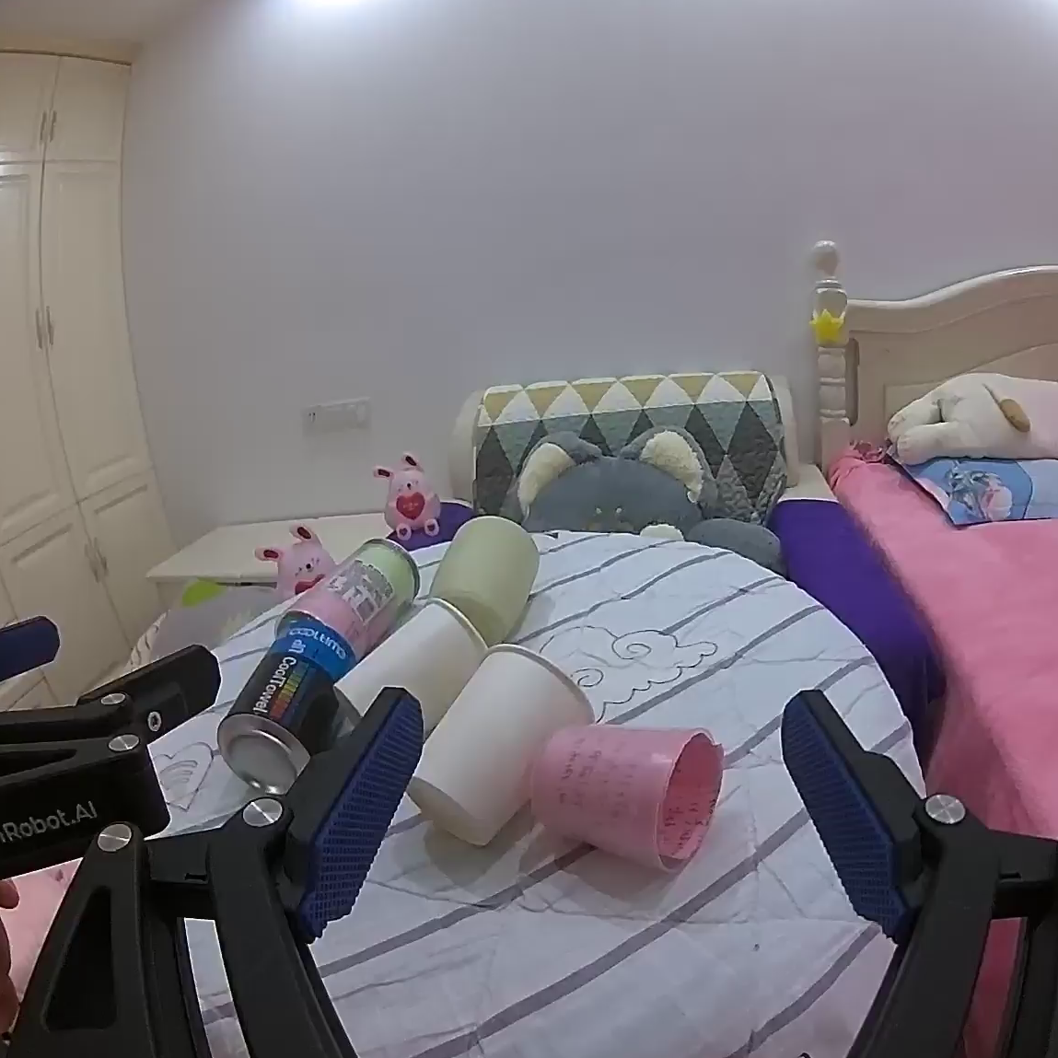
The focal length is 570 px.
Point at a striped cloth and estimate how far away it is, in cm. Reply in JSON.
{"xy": [519, 976], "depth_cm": 17.7}
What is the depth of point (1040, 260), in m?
0.961
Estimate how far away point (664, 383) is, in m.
1.195
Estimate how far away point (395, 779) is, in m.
0.098
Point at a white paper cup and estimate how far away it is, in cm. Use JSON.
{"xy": [469, 785], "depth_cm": 23.3}
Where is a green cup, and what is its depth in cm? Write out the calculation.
Position in the image: (489, 569)
Endpoints: (446, 554), (528, 598)
Span in pixels = √((528 - 446)² + (598 - 554)²) = 93 px
True span ≈ 7.2 cm
Distance from the camera = focal length × true span / span in pixels = 570 × 7.2 / 93 = 44.1 cm
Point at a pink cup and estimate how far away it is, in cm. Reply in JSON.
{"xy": [637, 794], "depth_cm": 21.0}
